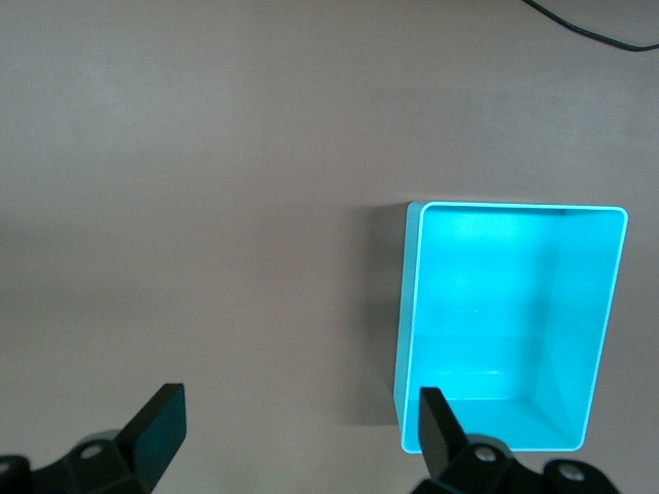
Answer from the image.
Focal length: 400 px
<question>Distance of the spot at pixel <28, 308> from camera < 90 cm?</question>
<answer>Yes.</answer>
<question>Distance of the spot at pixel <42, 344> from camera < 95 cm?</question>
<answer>Yes.</answer>
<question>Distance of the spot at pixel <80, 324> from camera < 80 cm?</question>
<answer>Yes.</answer>
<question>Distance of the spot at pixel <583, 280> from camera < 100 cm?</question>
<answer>Yes.</answer>
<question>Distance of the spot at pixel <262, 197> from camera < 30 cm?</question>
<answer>No.</answer>
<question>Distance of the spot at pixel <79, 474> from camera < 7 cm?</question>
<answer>No.</answer>
